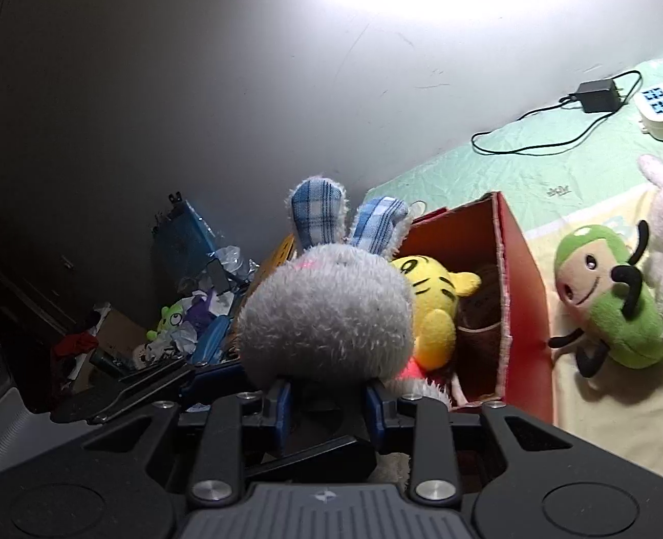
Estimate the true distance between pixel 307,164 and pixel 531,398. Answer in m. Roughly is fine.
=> The 3D distance between pixel 307,164 and pixel 531,398 comes to 0.70 meters.
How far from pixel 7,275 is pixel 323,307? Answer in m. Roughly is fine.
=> The 3D distance between pixel 323,307 and pixel 7,275 comes to 2.27 meters.
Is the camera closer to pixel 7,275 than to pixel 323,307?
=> no
